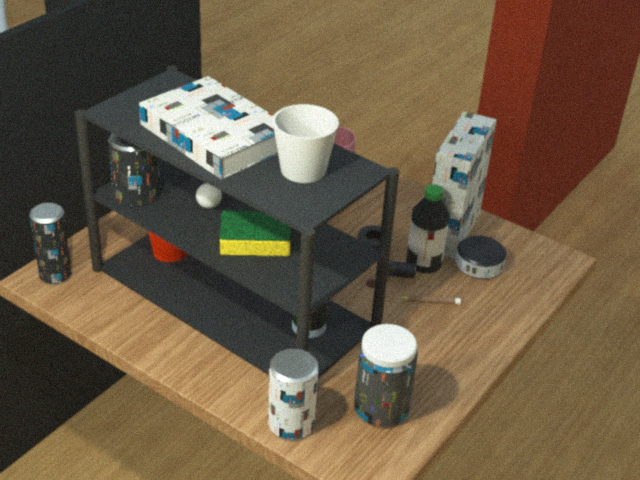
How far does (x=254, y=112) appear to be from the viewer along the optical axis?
149.2 cm

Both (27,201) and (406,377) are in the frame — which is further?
(27,201)

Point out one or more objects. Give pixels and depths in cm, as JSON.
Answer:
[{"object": "ball", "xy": [208, 196], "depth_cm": 158.3}, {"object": "battery", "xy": [402, 269], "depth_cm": 172.6}]

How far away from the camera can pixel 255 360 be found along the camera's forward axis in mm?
1556

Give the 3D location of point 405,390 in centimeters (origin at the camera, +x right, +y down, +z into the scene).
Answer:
(12.0, 21.1, 143.3)

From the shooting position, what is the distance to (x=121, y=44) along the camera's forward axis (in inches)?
77.41

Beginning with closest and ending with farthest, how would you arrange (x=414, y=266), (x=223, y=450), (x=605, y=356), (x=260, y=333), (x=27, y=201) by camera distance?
(x=260, y=333) → (x=414, y=266) → (x=27, y=201) → (x=223, y=450) → (x=605, y=356)

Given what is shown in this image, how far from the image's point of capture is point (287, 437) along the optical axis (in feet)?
4.713

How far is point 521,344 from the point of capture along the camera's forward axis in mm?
1625

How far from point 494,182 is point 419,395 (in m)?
1.270

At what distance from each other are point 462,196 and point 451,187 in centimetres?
2.4

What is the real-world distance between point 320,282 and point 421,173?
1.754 meters

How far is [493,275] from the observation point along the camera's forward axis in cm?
174.6

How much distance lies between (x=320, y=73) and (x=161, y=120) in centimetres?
224.8

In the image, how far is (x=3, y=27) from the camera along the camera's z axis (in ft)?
8.737

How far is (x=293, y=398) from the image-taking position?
1388 millimetres

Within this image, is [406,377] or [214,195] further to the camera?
[214,195]

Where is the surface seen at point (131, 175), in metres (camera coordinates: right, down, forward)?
(-0.288, -0.099, 1.562)
